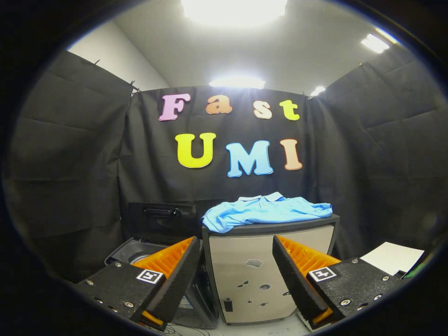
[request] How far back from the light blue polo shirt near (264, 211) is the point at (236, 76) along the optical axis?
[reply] Around 2070 millimetres
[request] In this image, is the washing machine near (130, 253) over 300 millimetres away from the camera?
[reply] Yes
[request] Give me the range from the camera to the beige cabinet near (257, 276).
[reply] Around 355 millimetres
